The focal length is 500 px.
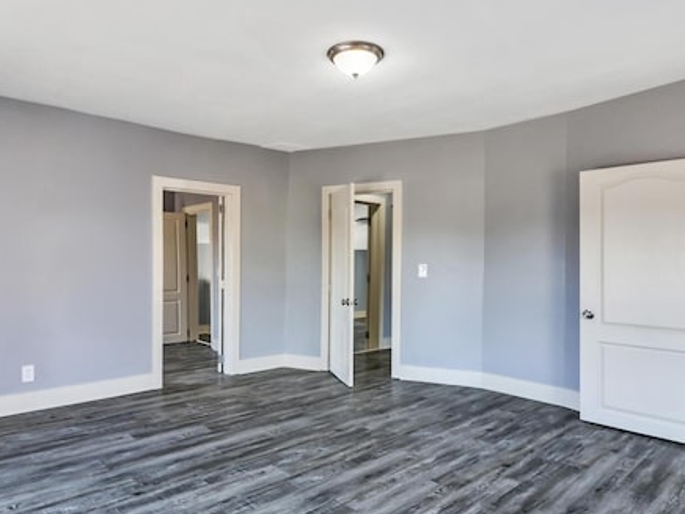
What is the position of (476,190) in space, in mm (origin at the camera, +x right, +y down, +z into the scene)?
(1338, -654, 5031)

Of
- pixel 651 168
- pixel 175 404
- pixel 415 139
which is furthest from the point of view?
pixel 415 139

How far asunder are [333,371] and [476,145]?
2839 mm

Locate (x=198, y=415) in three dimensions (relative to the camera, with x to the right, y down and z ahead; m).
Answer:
(-1.19, 1.31, 4.14)

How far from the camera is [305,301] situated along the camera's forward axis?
5.91 metres

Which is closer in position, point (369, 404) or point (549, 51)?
point (549, 51)

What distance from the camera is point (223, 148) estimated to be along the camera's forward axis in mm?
5493

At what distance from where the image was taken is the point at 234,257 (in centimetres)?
560

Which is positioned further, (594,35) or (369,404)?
(369,404)

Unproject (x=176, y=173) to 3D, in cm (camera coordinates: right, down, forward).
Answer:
(-167, -84, 512)

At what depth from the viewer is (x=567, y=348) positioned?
4.36 m

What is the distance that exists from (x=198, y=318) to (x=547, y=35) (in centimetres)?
654

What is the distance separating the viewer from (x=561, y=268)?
440 cm

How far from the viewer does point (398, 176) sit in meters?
5.46

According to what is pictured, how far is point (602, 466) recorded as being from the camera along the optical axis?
3.15m

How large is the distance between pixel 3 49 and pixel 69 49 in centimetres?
41

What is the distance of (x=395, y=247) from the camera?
5.45m

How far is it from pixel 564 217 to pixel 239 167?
3378 millimetres

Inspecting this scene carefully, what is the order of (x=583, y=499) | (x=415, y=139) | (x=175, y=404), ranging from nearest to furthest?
(x=583, y=499), (x=175, y=404), (x=415, y=139)

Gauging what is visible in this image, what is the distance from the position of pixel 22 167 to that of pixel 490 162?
13.6 ft

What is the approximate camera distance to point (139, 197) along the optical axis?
4847 mm

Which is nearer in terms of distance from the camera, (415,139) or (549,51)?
(549,51)

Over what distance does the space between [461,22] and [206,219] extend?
6.03m
